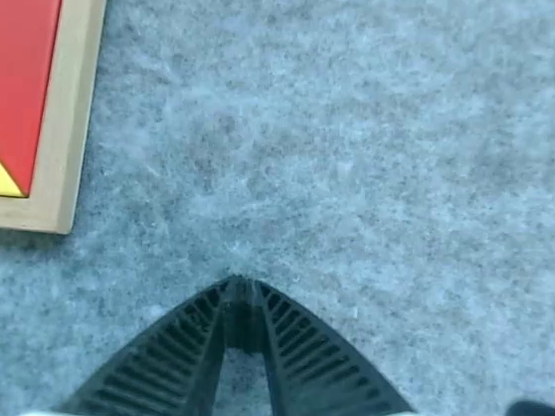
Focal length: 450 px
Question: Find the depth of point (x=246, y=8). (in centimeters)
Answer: Roughly 14.2 centimeters

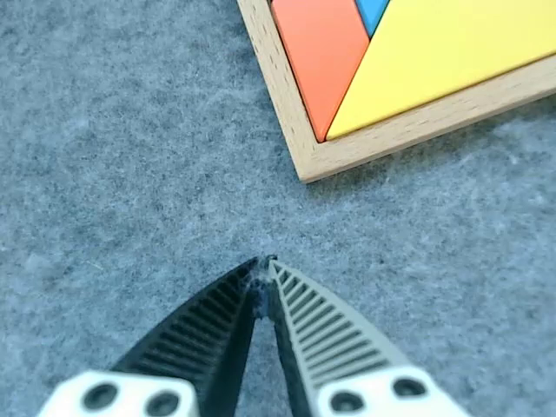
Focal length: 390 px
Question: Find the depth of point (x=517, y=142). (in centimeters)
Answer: Roughly 12.0 centimeters

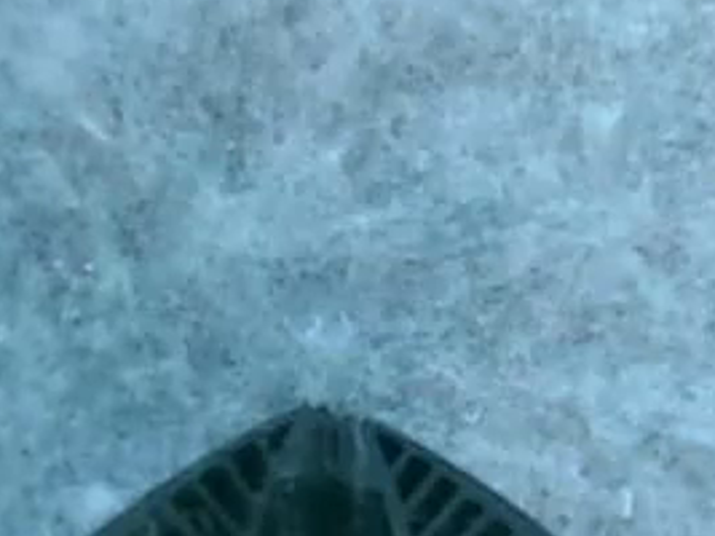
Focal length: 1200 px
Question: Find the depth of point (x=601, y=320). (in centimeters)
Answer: Roughly 13.0 centimeters

